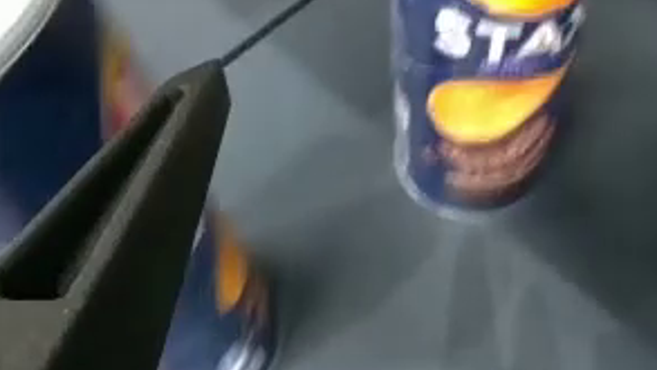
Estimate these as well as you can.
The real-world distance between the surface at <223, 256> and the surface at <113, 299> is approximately 12.9 centimetres.
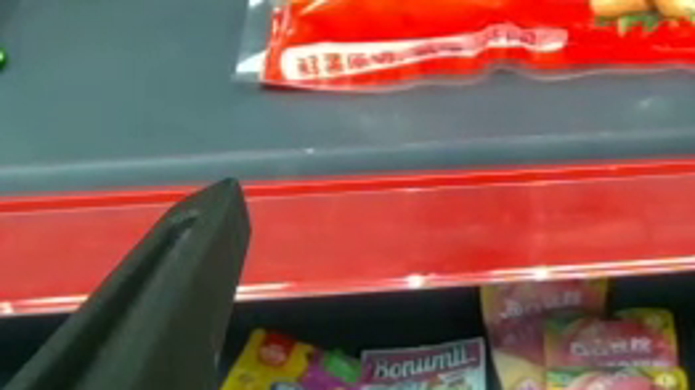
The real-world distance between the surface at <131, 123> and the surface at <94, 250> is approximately 4.8 centimetres.
